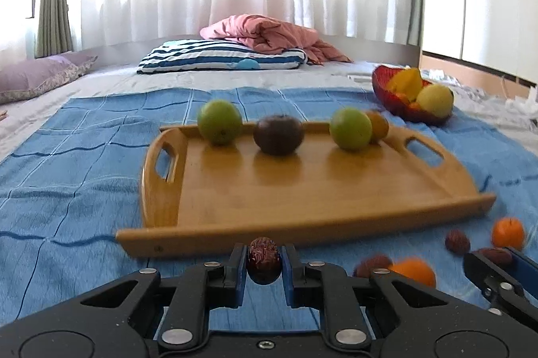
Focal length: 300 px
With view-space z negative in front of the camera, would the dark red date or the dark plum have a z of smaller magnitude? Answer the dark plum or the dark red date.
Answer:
The dark red date
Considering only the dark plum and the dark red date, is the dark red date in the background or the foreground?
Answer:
The foreground
